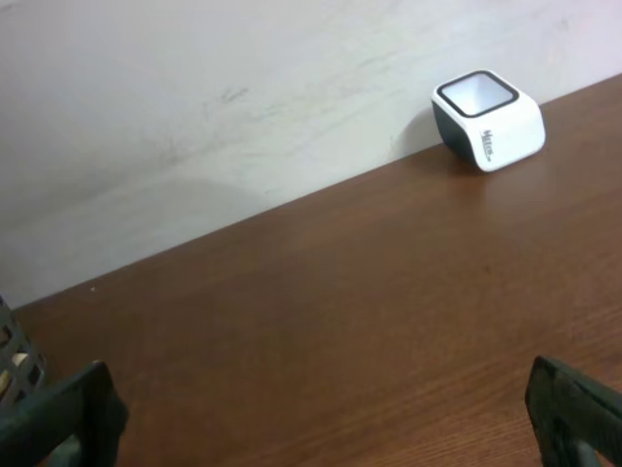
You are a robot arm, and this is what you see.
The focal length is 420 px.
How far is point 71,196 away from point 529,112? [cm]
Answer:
62.4
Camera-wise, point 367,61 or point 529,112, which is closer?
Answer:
point 529,112
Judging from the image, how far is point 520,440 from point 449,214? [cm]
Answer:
26.4
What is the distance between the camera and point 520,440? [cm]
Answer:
23.4
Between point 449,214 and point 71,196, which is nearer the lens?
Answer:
point 449,214
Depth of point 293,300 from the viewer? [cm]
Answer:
42.4
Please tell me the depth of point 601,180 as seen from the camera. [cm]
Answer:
40.8
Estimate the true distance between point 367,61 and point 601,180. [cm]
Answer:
32.0
